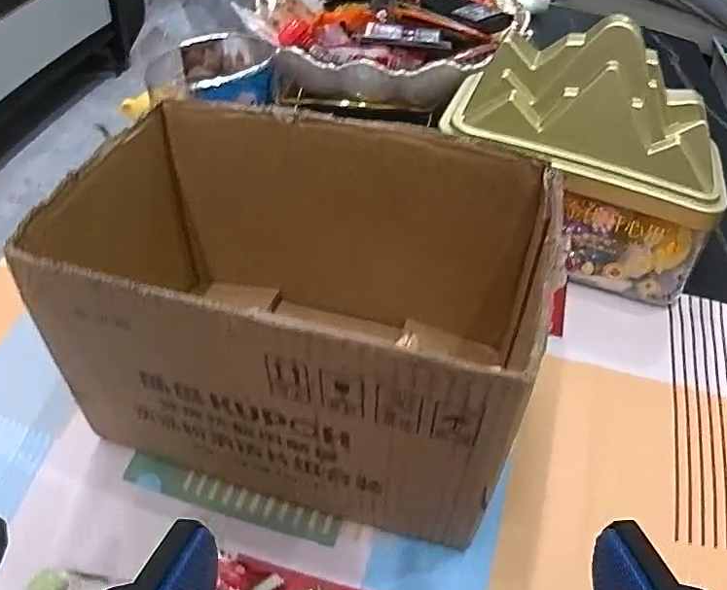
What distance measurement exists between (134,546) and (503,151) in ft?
0.949

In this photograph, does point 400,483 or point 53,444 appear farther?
point 53,444

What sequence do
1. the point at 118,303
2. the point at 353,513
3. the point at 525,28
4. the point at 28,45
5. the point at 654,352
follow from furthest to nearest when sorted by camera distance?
the point at 28,45 → the point at 525,28 → the point at 654,352 → the point at 353,513 → the point at 118,303

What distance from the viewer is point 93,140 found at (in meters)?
1.420

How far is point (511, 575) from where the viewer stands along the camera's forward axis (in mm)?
283

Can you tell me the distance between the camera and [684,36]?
1.549 meters

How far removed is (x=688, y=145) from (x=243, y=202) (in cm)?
29.4

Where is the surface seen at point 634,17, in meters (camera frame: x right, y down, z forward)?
(0.816, -0.892, 1.592)

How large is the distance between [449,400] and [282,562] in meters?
0.156

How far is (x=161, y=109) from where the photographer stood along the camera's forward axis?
334mm

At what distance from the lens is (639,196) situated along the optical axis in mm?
363

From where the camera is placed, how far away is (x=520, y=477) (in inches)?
12.83

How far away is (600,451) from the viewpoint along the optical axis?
0.336 meters

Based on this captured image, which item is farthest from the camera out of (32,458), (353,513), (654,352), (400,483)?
(654,352)

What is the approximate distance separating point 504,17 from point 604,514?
43.6 centimetres

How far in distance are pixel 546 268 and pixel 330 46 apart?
0.354 m

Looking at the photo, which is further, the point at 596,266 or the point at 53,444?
the point at 596,266

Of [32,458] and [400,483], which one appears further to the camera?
[32,458]

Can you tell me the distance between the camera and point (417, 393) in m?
0.203

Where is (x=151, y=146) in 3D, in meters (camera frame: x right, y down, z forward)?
(-0.127, -0.091, 0.336)

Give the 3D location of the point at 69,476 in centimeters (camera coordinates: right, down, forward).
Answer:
(-18.3, 10.6, 32.5)

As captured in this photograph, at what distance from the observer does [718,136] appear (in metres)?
0.636

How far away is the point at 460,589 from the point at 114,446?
0.730 ft
